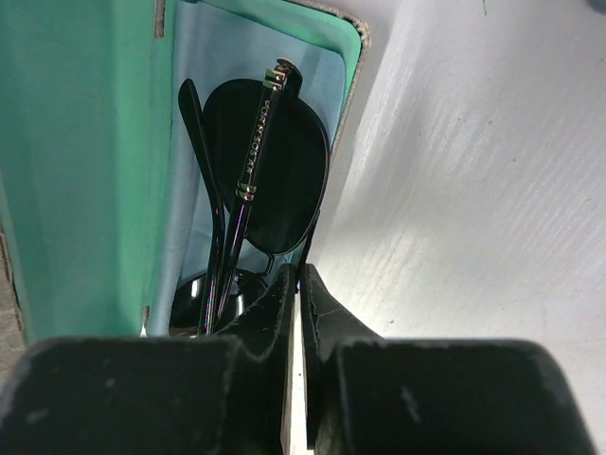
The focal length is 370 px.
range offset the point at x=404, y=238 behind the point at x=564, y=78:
36mm
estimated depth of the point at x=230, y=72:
129mm
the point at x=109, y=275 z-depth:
153mm
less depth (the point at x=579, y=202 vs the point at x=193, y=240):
the point at x=579, y=202
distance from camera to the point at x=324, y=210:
152mm
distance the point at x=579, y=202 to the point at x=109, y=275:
183mm
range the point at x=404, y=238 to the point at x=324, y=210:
35mm
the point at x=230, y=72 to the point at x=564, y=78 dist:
109mm
